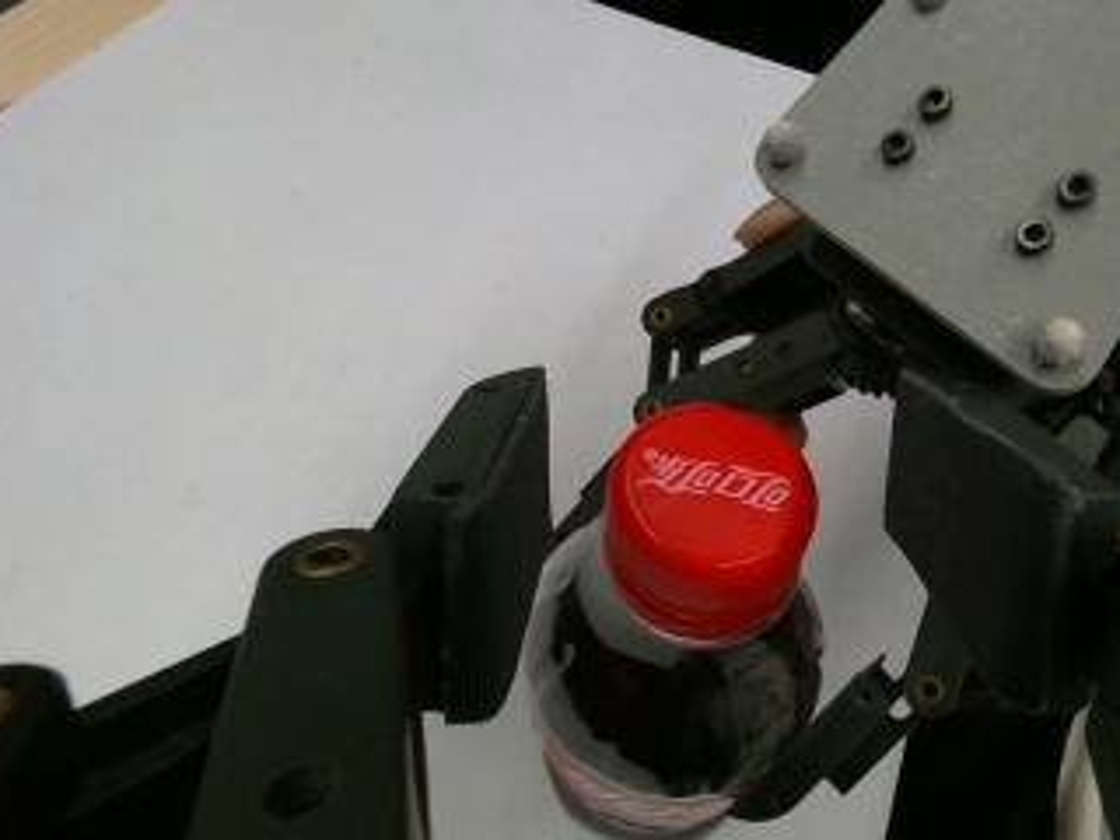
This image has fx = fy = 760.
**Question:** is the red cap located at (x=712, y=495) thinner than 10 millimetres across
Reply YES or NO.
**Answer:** NO

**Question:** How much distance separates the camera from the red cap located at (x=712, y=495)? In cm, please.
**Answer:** Estimated at 11.1 centimetres.

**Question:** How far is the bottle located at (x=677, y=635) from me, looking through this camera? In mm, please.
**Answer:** About 121 millimetres.

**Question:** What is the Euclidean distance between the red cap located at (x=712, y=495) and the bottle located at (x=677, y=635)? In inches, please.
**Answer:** 1.0 inches or so.

